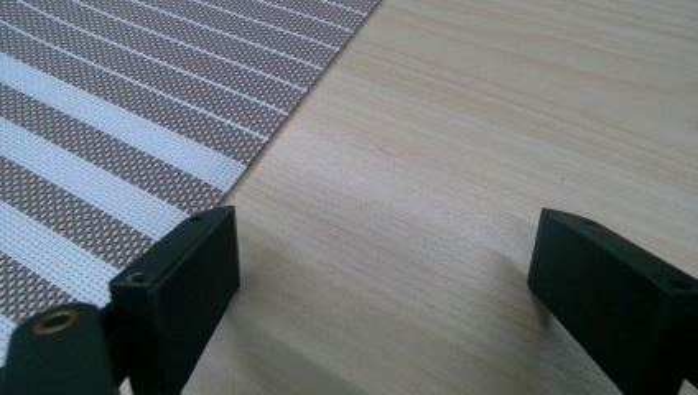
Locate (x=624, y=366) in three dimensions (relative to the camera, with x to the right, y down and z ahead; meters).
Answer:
(0.049, 0.030, 0.063)

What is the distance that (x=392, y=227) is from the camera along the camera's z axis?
4.39 inches

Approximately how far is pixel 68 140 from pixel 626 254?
0.164 m

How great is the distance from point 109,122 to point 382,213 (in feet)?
0.340

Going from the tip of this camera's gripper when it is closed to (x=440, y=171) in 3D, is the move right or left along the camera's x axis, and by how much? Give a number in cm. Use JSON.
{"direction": "right", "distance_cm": 2.2}

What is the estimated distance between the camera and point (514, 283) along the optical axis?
0.104 metres

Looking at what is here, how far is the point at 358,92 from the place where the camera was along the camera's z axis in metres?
0.137

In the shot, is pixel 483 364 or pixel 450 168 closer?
pixel 483 364

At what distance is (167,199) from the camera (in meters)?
0.114

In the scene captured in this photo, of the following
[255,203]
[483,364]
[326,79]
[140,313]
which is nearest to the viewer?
[140,313]

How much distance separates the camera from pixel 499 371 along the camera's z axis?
0.093 metres

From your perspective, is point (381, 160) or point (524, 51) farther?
point (524, 51)

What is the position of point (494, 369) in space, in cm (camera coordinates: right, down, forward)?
(3.8, 4.5, 9.3)

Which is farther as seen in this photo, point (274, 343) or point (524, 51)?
point (524, 51)

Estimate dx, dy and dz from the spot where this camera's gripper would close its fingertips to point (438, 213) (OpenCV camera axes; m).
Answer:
(0.020, -0.001, 0.002)

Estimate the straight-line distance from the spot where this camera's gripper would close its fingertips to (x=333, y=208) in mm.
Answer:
14

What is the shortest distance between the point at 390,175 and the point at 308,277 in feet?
0.142

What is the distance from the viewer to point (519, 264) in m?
0.106

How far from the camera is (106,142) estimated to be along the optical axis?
125 millimetres

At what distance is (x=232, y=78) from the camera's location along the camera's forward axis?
0.455 feet

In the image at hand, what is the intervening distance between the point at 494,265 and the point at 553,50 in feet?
0.334

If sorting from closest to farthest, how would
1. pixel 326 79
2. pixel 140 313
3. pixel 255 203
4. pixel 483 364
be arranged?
pixel 140 313, pixel 483 364, pixel 255 203, pixel 326 79

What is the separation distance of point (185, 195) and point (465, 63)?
0.385ft

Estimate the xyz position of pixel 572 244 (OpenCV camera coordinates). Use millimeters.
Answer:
(47, 10, 74)

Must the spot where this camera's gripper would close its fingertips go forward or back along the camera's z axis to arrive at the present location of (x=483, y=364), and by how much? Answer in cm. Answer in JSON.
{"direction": "back", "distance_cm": 1.9}

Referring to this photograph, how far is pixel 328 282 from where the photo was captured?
104 millimetres

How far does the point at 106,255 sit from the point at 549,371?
0.128m
